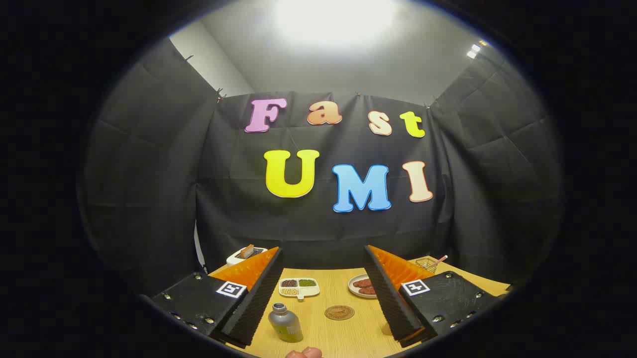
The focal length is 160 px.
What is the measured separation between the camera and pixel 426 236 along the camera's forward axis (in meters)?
0.821

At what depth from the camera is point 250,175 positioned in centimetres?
83.0

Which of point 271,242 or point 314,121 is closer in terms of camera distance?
point 271,242

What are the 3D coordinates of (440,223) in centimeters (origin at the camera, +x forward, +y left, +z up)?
(82.3, -75.2, -28.3)

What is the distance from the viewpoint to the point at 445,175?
2.907ft

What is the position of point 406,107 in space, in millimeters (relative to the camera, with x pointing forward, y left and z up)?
(1084, -690, 750)

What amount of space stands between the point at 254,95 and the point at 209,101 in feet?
1.198

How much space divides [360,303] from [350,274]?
0.240 metres

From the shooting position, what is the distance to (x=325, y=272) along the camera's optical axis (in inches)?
26.10

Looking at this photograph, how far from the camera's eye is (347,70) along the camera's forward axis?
159.3 cm

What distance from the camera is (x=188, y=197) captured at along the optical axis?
2.271 feet

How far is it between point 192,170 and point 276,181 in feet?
1.806

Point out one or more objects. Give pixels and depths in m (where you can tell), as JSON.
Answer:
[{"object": "plate", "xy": [362, 286], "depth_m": 0.484}, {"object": "round brown coaster", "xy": [339, 312]}, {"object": "wooden table", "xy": [343, 335]}, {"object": "small wire basket", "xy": [428, 264]}, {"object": "white toaster", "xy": [244, 254], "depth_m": 0.474}, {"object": "small bottle", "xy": [285, 323]}]

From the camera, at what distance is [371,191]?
873 millimetres

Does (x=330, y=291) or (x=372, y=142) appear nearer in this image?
(x=330, y=291)

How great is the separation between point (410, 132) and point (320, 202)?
86.8 cm

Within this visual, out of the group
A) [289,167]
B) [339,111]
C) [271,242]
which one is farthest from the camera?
[339,111]

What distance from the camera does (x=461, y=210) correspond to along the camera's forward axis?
724mm
